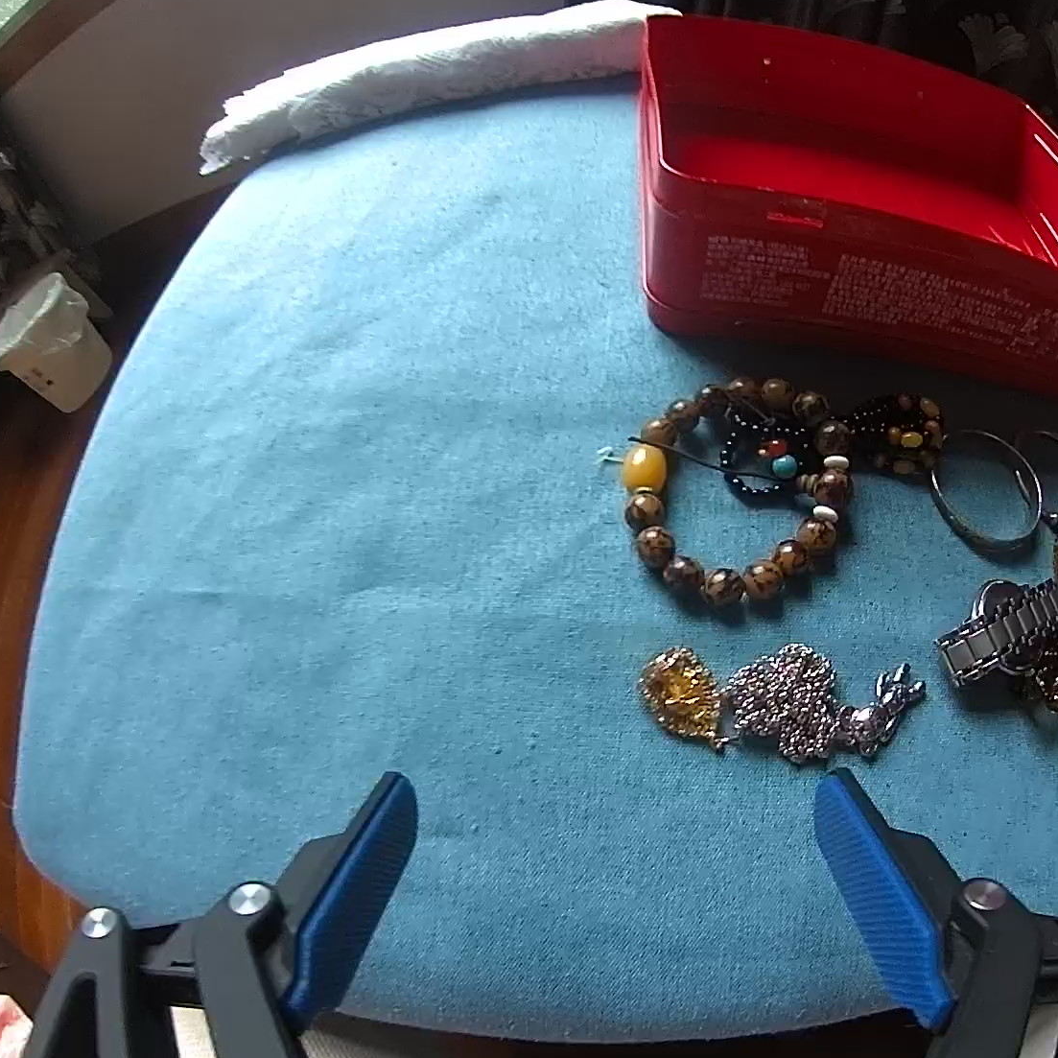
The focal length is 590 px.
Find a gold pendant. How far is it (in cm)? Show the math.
Pixel: (682, 693)
Endpoints: (655, 656), (721, 749)
Span in pixels = √((721 - 655)² + (749 - 656)²) = 114 px
Real span ≈ 3.1 cm
Depth = focal length × real span / span in pixels = 590 × 3.1 / 114 = 16.0 cm
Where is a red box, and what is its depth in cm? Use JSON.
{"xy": [767, 243], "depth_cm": 15.1}
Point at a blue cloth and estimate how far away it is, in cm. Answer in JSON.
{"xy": [346, 546], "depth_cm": 17.3}
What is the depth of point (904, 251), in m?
0.145
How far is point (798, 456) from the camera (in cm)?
17.1
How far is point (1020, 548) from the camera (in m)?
0.173
